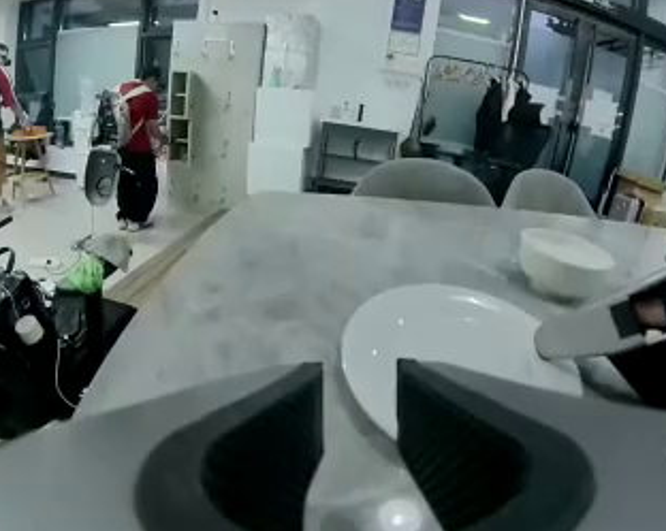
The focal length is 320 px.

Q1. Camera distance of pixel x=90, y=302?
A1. 29.0 inches.

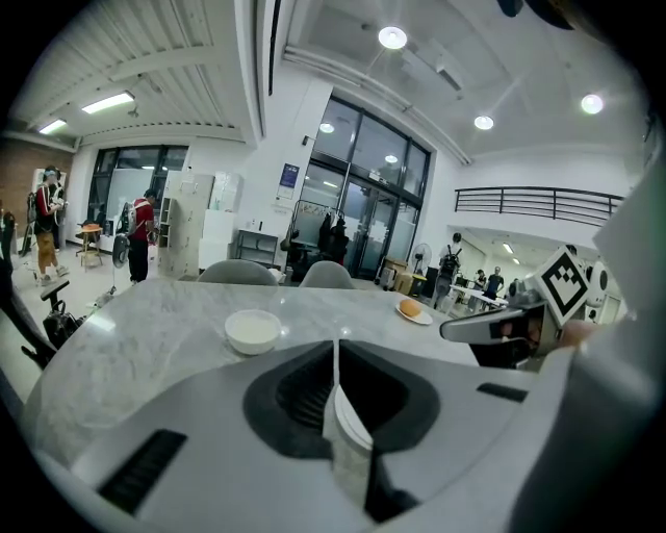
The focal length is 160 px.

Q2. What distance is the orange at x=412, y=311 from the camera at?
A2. 21.6 inches.

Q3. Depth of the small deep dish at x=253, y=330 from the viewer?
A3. 10.1 inches.

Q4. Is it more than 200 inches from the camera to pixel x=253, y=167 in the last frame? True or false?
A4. False.

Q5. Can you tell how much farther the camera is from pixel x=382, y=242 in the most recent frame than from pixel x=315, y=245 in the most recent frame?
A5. 31.7 inches.

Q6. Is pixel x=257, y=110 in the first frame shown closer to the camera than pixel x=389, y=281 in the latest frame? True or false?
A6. True.

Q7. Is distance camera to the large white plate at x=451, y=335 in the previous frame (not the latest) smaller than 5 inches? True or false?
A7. False.

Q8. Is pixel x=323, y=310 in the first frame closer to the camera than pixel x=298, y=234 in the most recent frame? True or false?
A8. True.

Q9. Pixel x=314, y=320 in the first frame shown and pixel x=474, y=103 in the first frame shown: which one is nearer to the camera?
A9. Pixel x=314, y=320 in the first frame shown.

